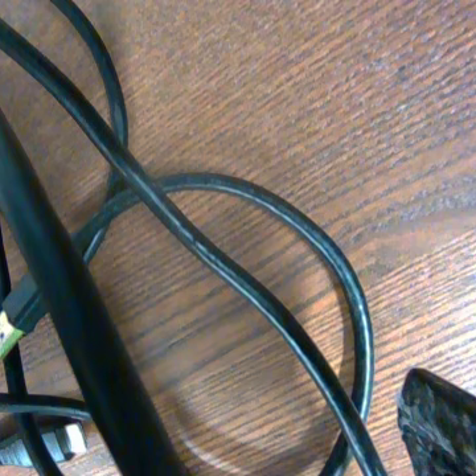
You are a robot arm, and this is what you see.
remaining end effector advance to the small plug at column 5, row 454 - 44 millimetres
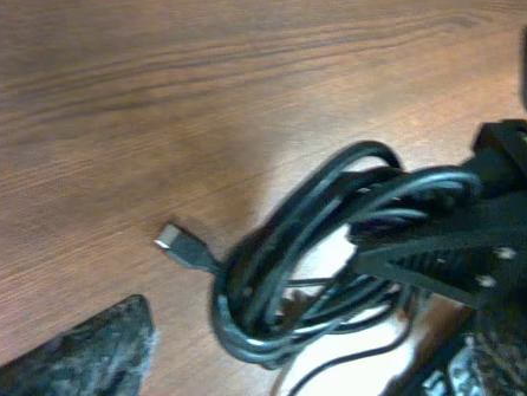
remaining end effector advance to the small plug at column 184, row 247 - 145 millimetres
